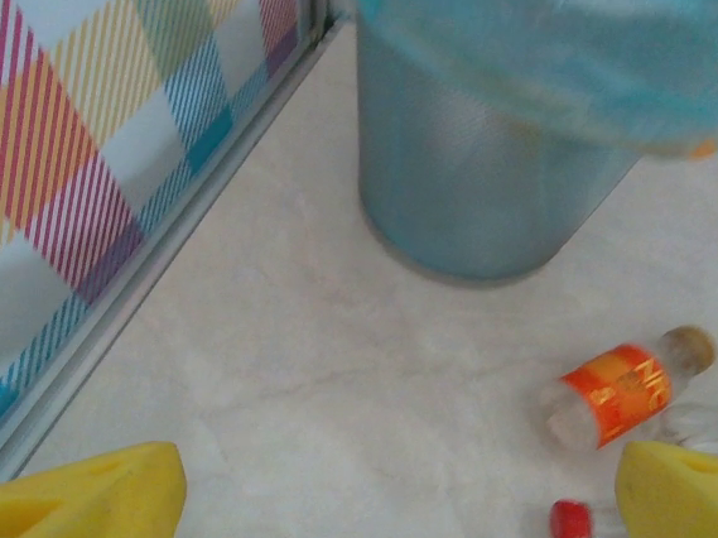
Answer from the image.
Give the fingertip-relative position of the red cap, gripper frame.
A: right by 113 mm, up by 211 mm, forward by 151 mm
B: left by 113 mm, down by 211 mm, forward by 151 mm
C: left by 113 mm, up by 211 mm, forward by 151 mm
D: right by 113 mm, down by 211 mm, forward by 151 mm
Answer:
D
From the wrist camera, does the orange-labelled bottle show up left or right of the gripper?
A: left
B: right
Answer:
B
Camera view: the bin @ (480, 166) left or right of the gripper?
A: left
B: right
Answer:
B
What is the projected distance from the fingertips to the orange-labelled bottle along the approach direction?
A: 411 mm
B: 114 mm
C: 217 mm
D: 60 mm
Answer:
C
Is the gripper going to be short of the bin even after moving 400 mm in the direction it points?
A: No
B: Yes
Answer:
A
